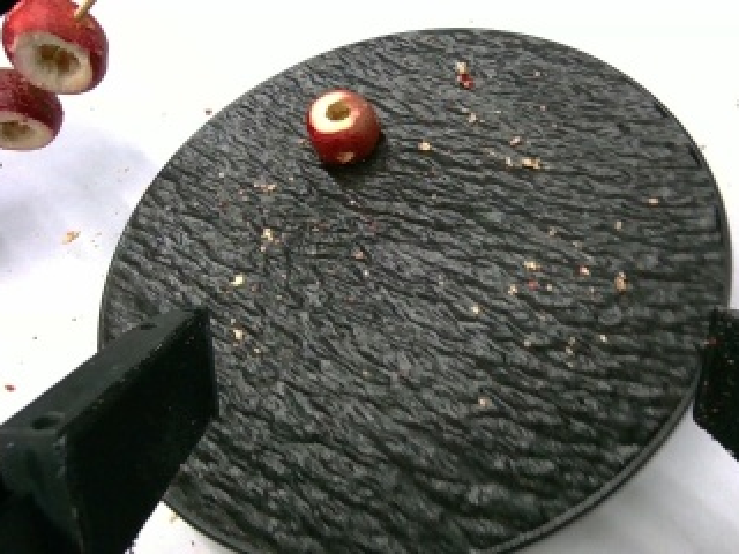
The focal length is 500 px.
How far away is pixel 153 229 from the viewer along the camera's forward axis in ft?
0.671

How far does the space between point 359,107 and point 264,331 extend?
0.307 ft

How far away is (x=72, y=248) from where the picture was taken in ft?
0.801

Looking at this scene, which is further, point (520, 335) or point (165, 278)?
point (165, 278)

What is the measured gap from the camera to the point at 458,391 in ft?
0.480

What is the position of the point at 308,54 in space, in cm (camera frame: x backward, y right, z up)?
(-27.2, -3.2, 12.0)

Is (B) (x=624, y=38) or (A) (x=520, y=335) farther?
(B) (x=624, y=38)

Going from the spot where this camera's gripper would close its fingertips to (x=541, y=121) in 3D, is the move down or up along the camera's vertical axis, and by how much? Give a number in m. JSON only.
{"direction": "up", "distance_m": 0.066}

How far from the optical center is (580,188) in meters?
0.167

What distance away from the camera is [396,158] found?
202mm

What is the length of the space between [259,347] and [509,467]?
0.091 meters

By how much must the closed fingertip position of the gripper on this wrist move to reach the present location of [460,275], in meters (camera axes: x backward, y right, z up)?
(-0.057, 0.014, 0.007)

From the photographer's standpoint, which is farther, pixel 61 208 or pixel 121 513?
pixel 61 208

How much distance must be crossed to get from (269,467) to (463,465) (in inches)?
2.19

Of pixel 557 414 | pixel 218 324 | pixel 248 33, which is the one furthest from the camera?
pixel 248 33

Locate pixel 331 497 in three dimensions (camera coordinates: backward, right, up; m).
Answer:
(-0.136, -0.010, -0.059)

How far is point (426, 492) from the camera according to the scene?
0.129 meters

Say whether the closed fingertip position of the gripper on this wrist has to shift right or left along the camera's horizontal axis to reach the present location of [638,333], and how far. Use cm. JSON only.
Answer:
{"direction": "right", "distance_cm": 5.7}

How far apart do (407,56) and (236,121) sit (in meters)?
0.080

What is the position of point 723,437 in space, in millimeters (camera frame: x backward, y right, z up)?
(-81, 61, -28)

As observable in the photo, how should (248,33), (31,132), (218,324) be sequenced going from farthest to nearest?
(248,33) > (31,132) > (218,324)

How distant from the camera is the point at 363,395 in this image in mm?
155

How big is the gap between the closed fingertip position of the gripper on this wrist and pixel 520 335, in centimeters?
4.9

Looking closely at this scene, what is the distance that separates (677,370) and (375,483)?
0.277 ft

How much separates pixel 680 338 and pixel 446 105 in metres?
0.128

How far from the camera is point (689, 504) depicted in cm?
12.5

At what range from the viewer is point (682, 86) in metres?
0.193
